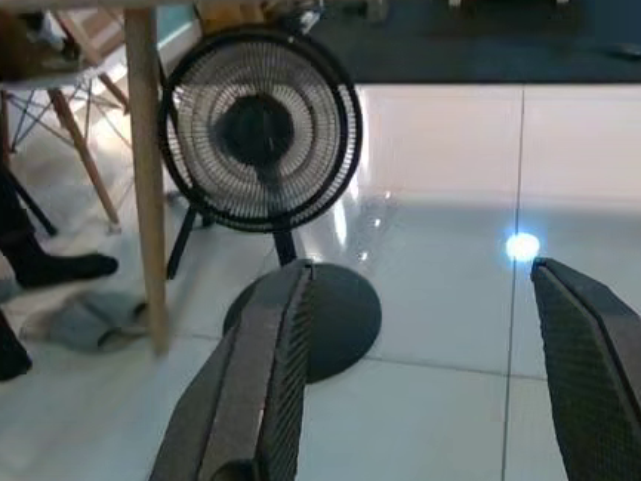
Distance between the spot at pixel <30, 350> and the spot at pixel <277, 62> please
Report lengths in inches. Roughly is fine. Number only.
32

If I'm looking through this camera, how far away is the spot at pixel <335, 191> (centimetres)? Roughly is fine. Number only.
96

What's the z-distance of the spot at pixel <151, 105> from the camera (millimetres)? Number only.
935

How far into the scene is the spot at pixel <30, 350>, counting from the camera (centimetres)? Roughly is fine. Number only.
127

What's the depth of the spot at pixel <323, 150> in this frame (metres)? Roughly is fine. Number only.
0.95

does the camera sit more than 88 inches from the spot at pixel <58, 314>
No

